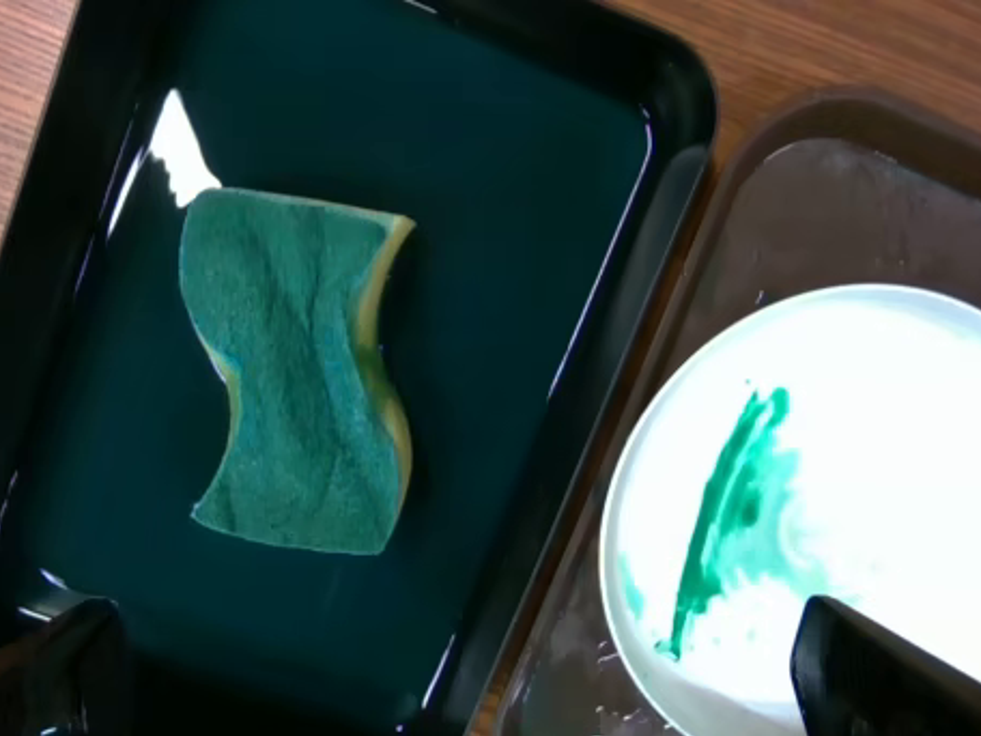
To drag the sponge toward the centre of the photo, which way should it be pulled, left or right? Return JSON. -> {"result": "right"}
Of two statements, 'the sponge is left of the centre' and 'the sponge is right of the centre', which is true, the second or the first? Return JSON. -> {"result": "the first"}
